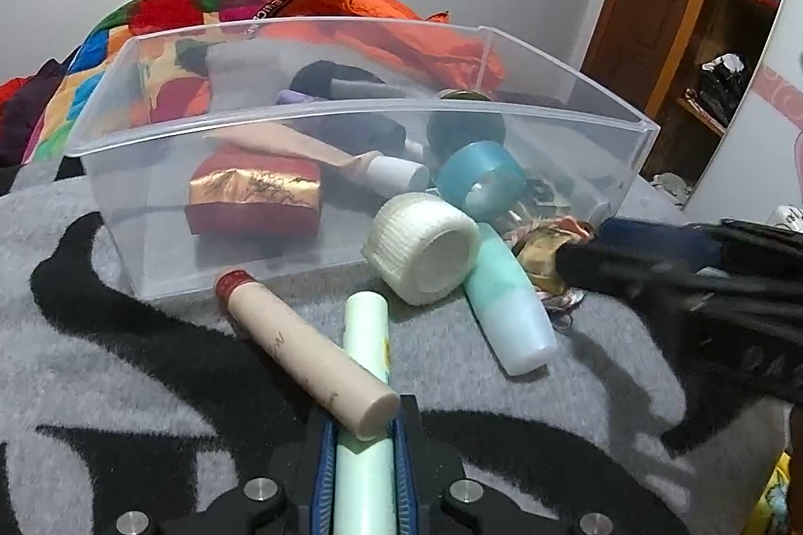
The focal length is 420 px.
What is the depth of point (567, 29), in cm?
183.7
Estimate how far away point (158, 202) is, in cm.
12.3
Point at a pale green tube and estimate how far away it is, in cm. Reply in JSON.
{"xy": [364, 520], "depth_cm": 9.2}
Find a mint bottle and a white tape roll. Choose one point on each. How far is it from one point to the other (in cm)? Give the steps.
Mint bottle: pixel (509, 313), depth ≈ 14.6 cm
White tape roll: pixel (423, 251), depth ≈ 14.7 cm
Difference across the image ≈ 3.8 cm
Depth difference = 14.7 - 14.6 = 0.1 cm
Distance = sqrt(difference across the image^2 + depth difference^2) = sqrt(3.8^2 + 0.1^2) = 3.8 cm
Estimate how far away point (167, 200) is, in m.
0.123
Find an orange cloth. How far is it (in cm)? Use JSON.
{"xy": [387, 6], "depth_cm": 45.7}
